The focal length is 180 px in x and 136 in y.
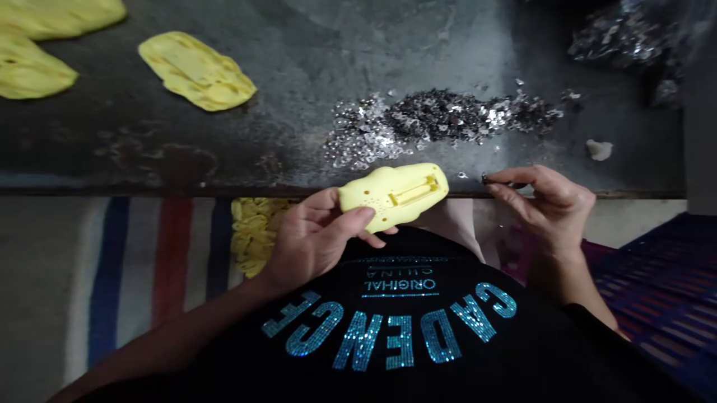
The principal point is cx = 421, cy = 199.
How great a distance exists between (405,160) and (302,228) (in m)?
0.157

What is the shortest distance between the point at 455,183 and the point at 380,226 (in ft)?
0.444

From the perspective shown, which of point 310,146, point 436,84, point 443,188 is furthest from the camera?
point 436,84

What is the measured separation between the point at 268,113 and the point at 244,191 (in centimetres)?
12.8

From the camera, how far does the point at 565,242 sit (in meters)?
0.175

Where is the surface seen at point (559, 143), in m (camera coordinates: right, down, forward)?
(0.214, -0.116, 0.280)

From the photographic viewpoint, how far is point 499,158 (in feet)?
0.862

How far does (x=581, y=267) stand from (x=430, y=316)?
7.10 inches

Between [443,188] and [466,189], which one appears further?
[466,189]

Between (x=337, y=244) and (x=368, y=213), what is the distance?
1.51 inches

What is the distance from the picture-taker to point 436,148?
0.248m

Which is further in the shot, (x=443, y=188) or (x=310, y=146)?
(x=310, y=146)

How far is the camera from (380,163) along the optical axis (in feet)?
0.772

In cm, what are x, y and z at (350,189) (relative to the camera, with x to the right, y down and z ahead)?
(-5.9, -1.1, 15.2)

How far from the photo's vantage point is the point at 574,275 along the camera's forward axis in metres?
0.199

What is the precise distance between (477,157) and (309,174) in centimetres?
22.5

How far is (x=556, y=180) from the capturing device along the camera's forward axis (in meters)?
0.151

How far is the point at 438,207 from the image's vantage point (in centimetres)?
33.6

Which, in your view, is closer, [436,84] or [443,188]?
[443,188]

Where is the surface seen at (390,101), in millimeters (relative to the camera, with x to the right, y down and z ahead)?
(-40, -174, 241)

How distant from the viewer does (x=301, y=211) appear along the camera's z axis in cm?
15.0

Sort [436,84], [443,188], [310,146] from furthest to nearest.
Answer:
[436,84], [310,146], [443,188]

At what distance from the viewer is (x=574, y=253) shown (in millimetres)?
189
